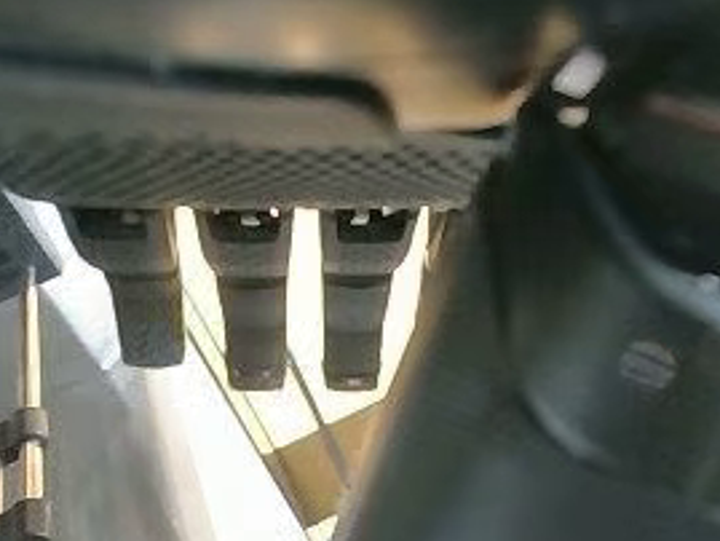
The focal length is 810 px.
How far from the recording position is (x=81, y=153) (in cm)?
7.8

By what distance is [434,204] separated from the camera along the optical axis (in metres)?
0.087

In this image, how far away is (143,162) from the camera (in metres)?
0.080

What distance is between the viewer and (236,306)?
14.7 cm

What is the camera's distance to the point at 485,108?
6.1cm

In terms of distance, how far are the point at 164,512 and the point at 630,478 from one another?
398 millimetres

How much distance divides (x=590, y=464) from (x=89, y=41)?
0.141 ft

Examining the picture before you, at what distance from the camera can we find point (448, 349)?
0.190 feet

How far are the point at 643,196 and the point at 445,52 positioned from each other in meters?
0.016

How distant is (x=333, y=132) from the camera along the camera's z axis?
2.51 inches

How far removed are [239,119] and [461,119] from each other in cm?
1.6

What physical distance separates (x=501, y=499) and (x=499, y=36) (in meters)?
0.030

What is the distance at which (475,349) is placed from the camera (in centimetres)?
5.6

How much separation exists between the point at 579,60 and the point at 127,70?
0.030m

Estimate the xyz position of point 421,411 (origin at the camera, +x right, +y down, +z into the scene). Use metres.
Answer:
(0.004, 0.010, 0.059)

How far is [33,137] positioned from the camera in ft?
0.236

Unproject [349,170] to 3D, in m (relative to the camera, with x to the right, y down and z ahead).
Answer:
(-0.001, -0.009, 0.078)

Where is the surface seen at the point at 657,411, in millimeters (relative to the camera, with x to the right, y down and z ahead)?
(19, 9, 51)
